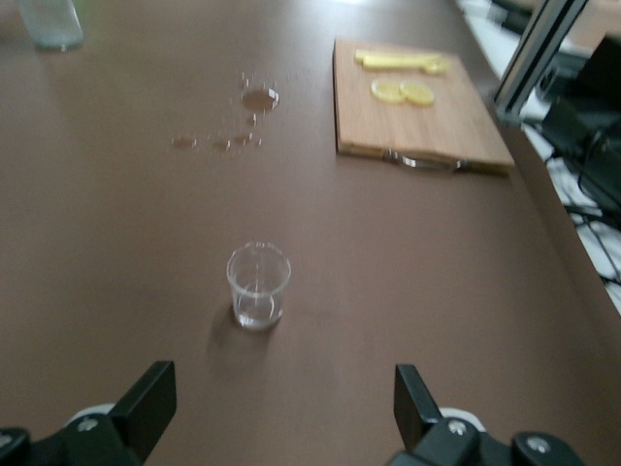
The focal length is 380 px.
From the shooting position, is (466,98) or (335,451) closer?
(335,451)

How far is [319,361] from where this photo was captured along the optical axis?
0.303 meters

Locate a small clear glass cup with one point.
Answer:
[258, 282]

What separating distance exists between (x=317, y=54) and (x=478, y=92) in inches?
11.57

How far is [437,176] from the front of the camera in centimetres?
48.4

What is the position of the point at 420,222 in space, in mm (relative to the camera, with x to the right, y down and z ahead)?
(121, -13, 424)

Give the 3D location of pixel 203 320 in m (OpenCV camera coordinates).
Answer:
(-0.092, 0.072, 0.313)

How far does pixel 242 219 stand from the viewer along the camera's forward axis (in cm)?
39.3

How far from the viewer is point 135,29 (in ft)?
2.146

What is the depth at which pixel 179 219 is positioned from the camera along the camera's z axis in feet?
1.254

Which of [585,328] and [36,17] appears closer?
[585,328]

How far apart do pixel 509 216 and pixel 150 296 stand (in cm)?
40.6

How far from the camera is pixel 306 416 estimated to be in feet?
0.900

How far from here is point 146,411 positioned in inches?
4.83

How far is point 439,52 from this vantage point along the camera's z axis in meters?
0.756

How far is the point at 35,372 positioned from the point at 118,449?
0.243m

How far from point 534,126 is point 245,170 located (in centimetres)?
47.7

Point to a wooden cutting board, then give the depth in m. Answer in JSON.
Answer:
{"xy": [456, 130], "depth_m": 0.534}

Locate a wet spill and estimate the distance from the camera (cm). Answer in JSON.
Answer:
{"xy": [258, 99], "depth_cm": 55.2}
